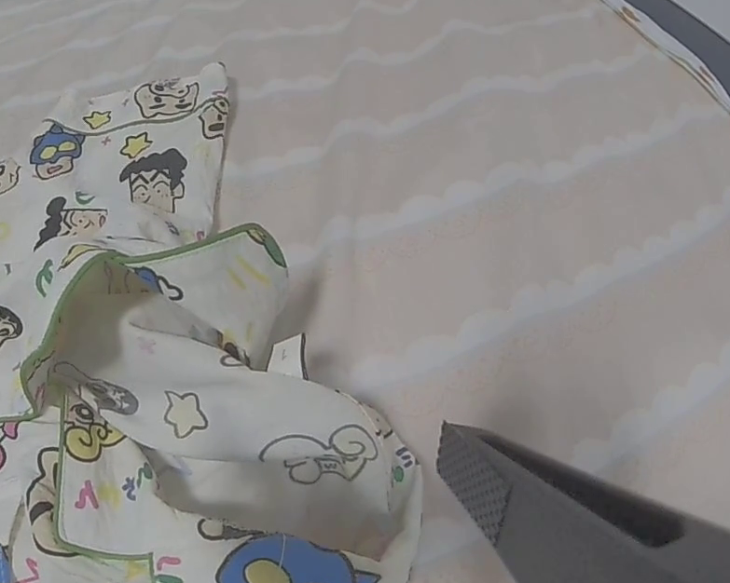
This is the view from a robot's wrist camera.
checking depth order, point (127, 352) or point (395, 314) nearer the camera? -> Point (127, 352)
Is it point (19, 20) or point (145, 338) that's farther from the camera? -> Point (19, 20)
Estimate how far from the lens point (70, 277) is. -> Roughly 14.2 centimeters
